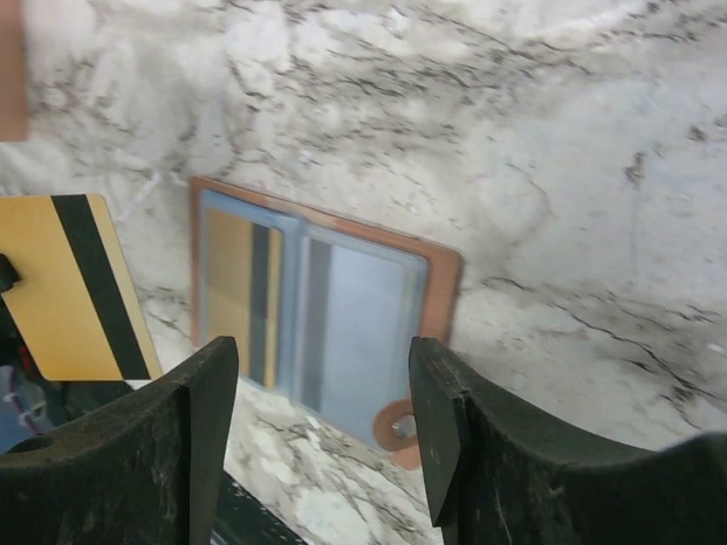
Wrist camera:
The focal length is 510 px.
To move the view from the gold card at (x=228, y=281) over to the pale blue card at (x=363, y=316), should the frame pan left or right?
Right.
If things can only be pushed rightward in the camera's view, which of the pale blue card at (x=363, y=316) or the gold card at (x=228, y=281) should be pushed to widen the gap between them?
The pale blue card.
